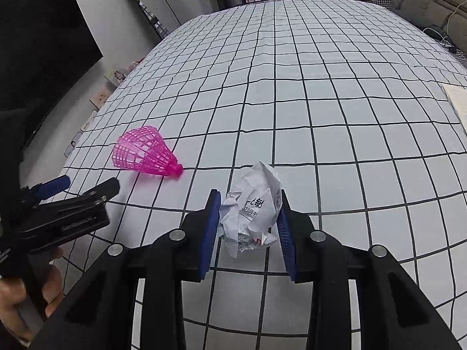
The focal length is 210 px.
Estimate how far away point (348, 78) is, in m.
0.25
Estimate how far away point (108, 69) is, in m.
1.16
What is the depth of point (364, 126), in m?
0.19
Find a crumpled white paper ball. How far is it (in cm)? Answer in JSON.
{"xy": [251, 216], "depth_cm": 10.4}
